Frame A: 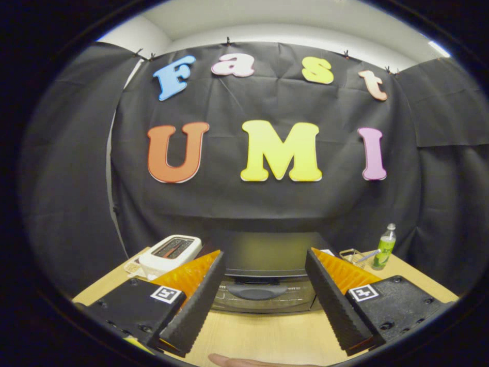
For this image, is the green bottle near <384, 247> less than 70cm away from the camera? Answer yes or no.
Yes.
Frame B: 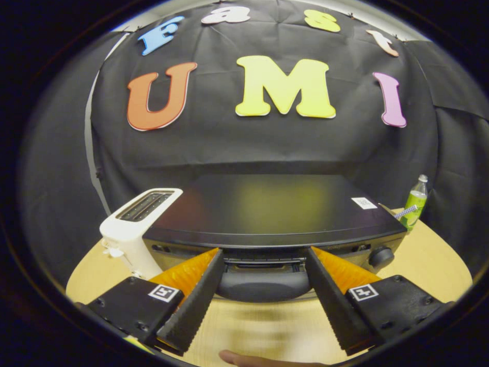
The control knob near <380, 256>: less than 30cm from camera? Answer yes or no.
Yes.
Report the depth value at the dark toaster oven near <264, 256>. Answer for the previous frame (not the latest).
Roughly 33.5cm.
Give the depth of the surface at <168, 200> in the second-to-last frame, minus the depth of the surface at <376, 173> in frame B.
16.1cm.
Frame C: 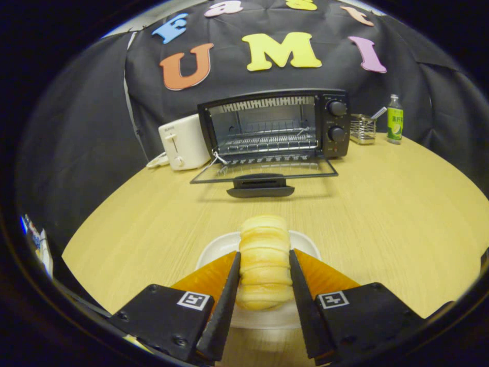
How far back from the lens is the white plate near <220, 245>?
Roughly 19.7cm.
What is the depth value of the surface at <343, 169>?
Roughly 32.1cm.
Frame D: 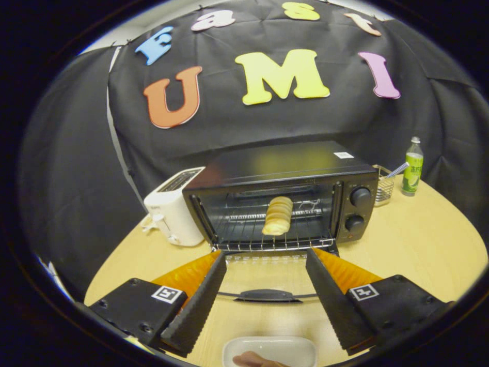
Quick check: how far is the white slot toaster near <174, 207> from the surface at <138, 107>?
Roughly 70.1cm.
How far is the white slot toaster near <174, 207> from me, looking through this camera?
Roughly 32.2cm.
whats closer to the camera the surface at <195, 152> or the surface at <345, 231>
The surface at <345, 231>.
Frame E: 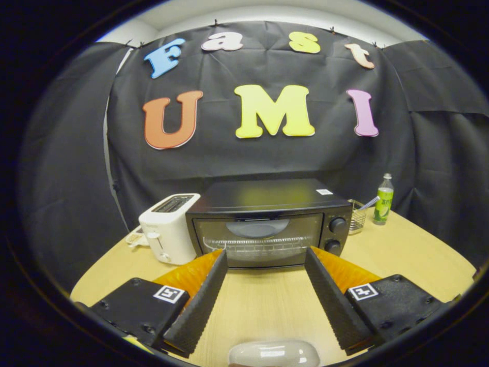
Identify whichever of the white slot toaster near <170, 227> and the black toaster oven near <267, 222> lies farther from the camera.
The white slot toaster.
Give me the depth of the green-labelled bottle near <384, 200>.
Roughly 41.9cm.
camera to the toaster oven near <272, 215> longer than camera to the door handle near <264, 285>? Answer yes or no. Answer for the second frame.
Yes.
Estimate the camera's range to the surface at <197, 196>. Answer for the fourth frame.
Roughly 27.5cm.
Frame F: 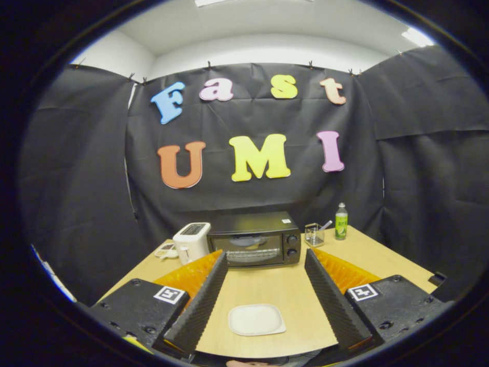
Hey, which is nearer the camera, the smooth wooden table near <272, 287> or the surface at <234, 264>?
The smooth wooden table near <272, 287>.
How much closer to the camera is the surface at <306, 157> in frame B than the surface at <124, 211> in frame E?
24.0cm.
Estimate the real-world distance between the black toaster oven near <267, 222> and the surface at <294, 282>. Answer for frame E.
Roughly 17.8cm.
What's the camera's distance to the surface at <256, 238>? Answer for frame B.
Roughly 15.5cm.
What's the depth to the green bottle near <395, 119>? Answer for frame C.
Roughly 34.6cm.
